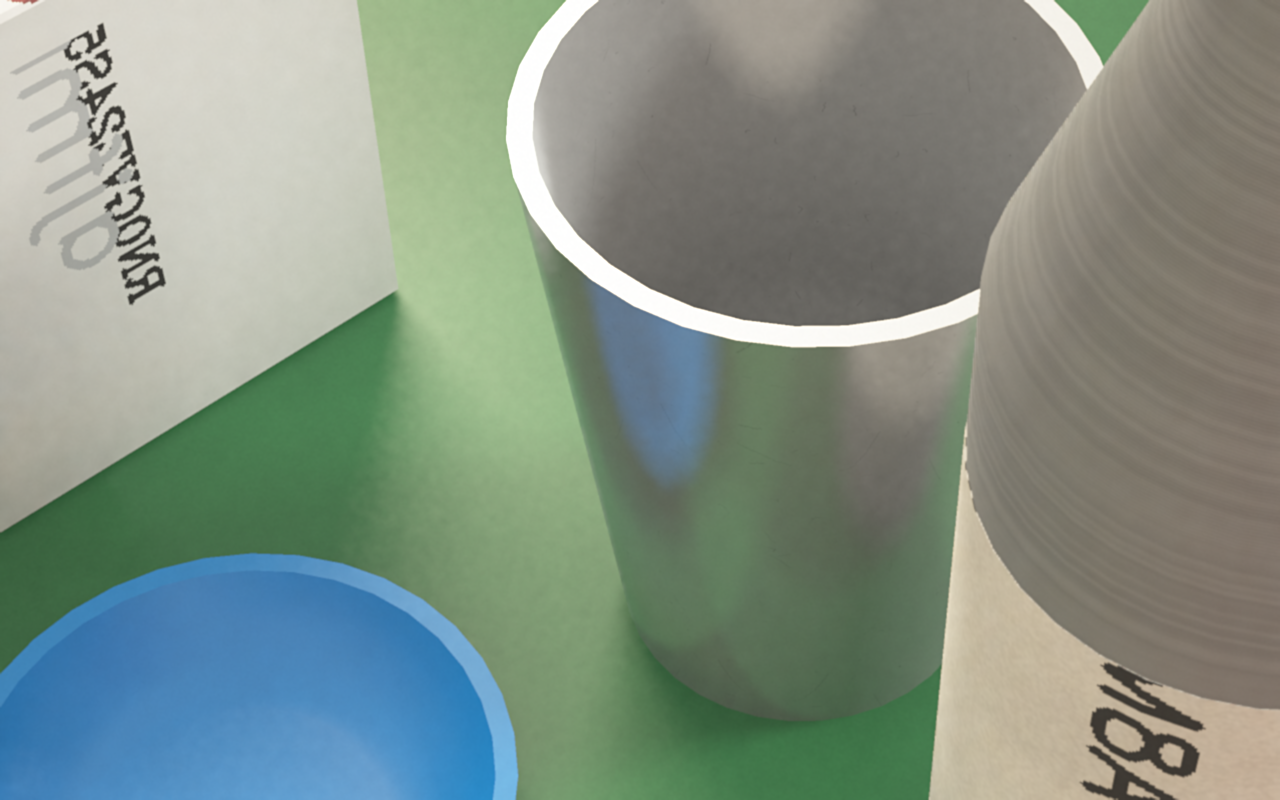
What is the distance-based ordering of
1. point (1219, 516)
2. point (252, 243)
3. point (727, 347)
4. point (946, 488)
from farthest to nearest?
point (252, 243) → point (946, 488) → point (727, 347) → point (1219, 516)

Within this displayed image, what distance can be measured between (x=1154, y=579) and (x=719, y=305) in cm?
15.9

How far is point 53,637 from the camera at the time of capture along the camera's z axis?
39.0 centimetres

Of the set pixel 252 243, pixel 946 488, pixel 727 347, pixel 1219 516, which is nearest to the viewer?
pixel 1219 516

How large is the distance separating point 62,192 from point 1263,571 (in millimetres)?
201

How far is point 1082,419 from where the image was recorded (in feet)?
0.806

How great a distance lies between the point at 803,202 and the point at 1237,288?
165 millimetres

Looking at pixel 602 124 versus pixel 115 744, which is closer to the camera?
pixel 602 124

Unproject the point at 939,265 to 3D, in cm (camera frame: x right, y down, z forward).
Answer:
(4.2, -1.9, 38.9)

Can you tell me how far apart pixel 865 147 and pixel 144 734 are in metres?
0.132

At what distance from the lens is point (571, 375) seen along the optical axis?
1.170 feet

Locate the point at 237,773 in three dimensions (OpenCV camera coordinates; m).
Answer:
(-0.057, 0.053, 0.387)

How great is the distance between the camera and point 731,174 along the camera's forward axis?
38.6cm

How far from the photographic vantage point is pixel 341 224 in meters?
0.430

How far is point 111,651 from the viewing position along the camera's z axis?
1.290 feet

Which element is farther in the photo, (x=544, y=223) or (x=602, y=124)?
(x=602, y=124)

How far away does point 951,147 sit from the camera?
37.5cm

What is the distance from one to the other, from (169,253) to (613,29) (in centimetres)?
8.7

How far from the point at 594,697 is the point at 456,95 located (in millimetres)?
128

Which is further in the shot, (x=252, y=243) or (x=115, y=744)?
(x=252, y=243)

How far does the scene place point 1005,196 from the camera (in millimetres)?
370

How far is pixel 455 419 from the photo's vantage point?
1.420 ft

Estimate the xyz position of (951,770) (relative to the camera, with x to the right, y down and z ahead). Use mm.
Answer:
(35, 42, 309)
